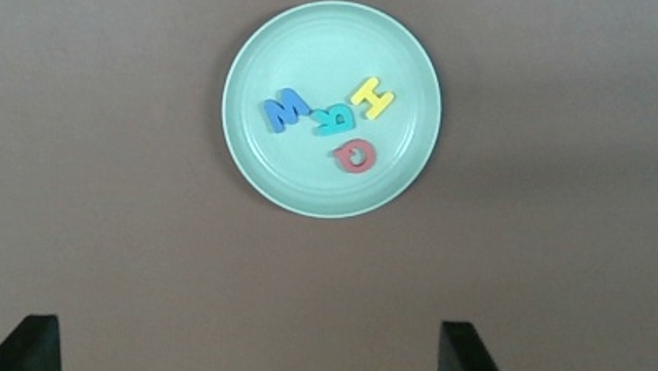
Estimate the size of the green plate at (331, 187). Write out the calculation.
Physical size ≈ 20.1 cm
Opposite edges: (253, 187), (408, 32)
Size in the image = √((408 − 253)² + (187 − 32)²) = 219 px
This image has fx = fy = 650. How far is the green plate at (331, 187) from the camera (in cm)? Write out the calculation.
Distance = focal length × physical size ÷ size in the image = 650 × 20.1 ÷ 219 = 59.7 cm
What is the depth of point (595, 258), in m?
0.64
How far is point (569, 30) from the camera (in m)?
0.61
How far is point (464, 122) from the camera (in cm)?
62.1
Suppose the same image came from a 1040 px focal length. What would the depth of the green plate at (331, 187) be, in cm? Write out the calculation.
Distance = focal length × physical size ÷ size in the image = 1040 × 20.1 ÷ 219 = 95.5 cm
